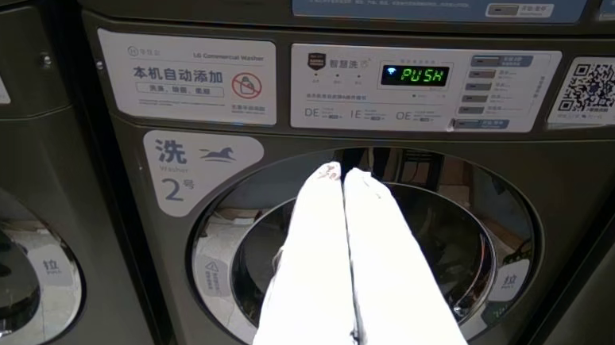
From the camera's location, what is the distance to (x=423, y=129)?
24.31 inches

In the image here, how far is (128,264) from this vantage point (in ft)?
2.883

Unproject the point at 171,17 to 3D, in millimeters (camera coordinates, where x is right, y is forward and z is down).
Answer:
(-136, 534, -154)

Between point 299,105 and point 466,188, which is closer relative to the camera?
point 299,105

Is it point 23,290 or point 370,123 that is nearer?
point 370,123

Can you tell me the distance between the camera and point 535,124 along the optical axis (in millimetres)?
619

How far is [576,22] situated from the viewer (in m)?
0.534

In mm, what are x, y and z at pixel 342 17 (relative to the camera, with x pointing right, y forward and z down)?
(34, 525, -150)

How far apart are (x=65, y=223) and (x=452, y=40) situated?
587mm

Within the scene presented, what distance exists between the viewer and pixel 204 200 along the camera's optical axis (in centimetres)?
70.7

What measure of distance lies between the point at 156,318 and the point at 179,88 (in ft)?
2.013

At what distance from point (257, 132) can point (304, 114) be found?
62 millimetres

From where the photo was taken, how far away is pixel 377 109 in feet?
1.962

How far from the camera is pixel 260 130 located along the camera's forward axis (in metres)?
0.621

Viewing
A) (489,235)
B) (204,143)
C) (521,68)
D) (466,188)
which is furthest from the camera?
(489,235)

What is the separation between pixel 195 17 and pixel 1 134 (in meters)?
0.311

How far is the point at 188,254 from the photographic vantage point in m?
0.796

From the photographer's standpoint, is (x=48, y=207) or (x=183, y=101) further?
(x=48, y=207)

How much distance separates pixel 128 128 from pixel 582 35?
50.9cm

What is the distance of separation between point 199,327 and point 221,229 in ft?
0.930

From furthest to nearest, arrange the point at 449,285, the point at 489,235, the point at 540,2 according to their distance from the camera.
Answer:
the point at 449,285, the point at 489,235, the point at 540,2

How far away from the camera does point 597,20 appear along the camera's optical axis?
0.534 meters

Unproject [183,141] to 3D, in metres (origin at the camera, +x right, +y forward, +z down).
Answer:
(-0.151, 0.640, -0.037)
